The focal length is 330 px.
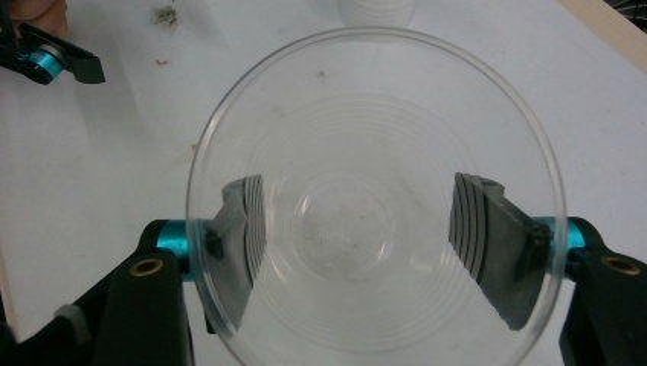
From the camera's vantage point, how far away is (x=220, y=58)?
0.285m

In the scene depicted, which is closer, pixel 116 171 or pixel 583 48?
pixel 116 171

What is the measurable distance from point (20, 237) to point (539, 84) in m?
0.410

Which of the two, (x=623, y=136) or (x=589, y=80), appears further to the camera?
(x=589, y=80)

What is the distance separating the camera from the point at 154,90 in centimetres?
27.1

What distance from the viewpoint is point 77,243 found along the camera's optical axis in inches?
8.72

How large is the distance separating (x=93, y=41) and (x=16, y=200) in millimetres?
150

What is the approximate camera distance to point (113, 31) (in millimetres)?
296

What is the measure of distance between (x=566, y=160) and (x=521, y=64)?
0.095m

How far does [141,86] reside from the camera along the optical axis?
27.2cm

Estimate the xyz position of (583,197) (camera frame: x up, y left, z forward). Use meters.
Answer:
(-0.011, -0.190, 0.240)

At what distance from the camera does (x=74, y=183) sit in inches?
9.36

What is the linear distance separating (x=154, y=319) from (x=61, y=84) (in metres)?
0.305

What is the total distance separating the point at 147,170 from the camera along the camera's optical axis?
9.56 inches

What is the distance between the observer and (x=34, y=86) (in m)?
0.271

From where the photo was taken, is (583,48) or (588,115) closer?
(588,115)

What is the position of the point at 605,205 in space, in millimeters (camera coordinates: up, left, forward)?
(-16, -204, 238)

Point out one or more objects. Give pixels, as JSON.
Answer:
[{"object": "clear plastic cup", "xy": [359, 153]}]
